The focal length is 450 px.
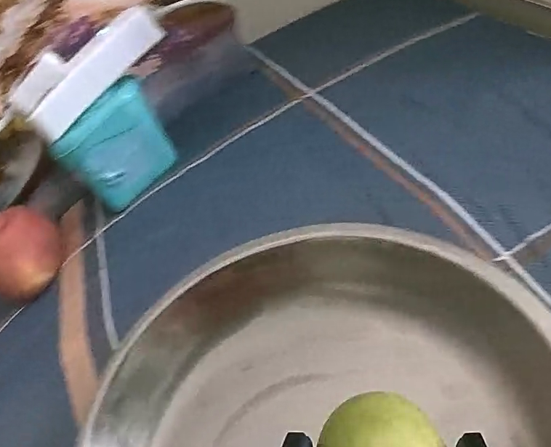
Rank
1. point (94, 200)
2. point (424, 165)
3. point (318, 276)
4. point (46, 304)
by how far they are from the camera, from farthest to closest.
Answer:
point (94, 200) → point (46, 304) → point (424, 165) → point (318, 276)

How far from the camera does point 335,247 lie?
198 millimetres

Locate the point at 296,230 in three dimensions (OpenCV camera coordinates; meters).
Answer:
(0.010, 0.003, 0.209)

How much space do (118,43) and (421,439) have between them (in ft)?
1.036

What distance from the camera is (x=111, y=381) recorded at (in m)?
0.201

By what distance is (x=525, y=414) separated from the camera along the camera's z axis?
0.437 feet

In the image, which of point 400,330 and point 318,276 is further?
point 318,276

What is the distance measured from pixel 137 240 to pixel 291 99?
0.522 ft

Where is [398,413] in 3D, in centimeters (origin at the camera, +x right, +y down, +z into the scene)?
(3.0, 4.7, 10.0)

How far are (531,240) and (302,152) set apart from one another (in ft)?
0.518

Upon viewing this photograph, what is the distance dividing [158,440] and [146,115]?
233mm

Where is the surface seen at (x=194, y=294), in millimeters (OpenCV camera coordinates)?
(-40, 33, 215)

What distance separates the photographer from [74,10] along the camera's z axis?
332 mm

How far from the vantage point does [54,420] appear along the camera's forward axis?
0.790 ft

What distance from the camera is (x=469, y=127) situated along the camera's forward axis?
10.04 inches

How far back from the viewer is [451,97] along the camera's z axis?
0.282 m

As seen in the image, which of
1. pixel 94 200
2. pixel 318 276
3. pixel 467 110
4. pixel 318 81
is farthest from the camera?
pixel 94 200

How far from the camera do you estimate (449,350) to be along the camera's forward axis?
0.550 ft

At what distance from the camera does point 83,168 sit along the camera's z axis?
0.320 metres

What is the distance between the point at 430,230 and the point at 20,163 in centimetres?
36.5

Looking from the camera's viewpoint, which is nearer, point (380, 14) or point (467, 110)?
point (467, 110)

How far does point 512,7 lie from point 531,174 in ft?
0.899

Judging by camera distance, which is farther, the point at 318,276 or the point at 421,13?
the point at 421,13
